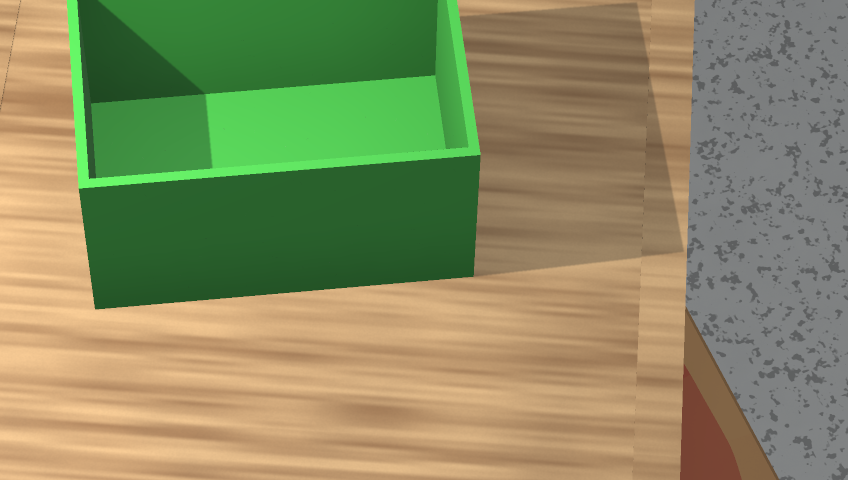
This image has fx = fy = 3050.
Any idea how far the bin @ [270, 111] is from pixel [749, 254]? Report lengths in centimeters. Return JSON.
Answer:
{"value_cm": 118.7}
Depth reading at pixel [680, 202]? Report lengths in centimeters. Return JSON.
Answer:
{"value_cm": 106.6}
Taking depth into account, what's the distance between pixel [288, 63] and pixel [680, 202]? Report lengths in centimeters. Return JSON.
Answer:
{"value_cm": 14.6}
